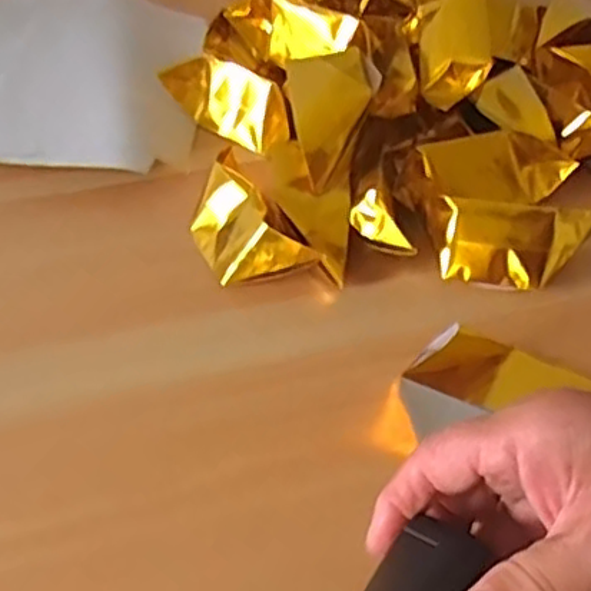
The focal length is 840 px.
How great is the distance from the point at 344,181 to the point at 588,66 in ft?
0.857

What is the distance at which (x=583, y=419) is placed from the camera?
247 millimetres

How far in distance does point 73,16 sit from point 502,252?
467 mm

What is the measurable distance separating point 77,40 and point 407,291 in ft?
1.283

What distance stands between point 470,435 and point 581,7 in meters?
0.538

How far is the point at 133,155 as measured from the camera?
25.09 inches

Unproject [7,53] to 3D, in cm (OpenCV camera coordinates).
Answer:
(-24.4, -20.6, 72.2)

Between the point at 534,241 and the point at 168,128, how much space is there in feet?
1.017

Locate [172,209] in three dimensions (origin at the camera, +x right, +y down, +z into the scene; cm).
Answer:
(-8.8, -6.2, 60.9)

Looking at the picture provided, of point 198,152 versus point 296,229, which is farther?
point 198,152

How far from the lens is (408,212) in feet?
1.894

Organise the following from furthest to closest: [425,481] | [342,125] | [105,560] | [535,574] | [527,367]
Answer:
[342,125] → [527,367] → [105,560] → [425,481] → [535,574]

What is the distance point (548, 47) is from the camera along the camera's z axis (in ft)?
2.235

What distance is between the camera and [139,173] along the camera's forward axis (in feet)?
2.025

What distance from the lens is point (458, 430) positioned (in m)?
0.274

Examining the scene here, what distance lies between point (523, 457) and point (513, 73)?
46.1 cm

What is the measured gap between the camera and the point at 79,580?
16.69 inches

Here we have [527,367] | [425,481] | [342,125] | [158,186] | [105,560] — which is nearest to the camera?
[425,481]

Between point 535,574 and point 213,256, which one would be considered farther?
point 213,256

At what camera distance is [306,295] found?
1.847 feet

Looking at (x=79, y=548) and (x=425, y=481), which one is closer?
(x=425, y=481)

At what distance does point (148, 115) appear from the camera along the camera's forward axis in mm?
676

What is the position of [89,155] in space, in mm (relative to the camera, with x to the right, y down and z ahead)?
(-152, -104, 630)
